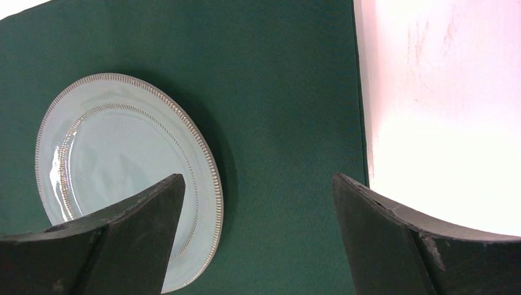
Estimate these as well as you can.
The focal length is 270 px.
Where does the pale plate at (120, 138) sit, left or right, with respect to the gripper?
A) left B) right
A
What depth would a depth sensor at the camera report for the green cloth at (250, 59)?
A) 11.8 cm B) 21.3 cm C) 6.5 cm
B
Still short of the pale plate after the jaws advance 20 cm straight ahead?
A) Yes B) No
B
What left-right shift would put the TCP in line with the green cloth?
left by 0.6 cm
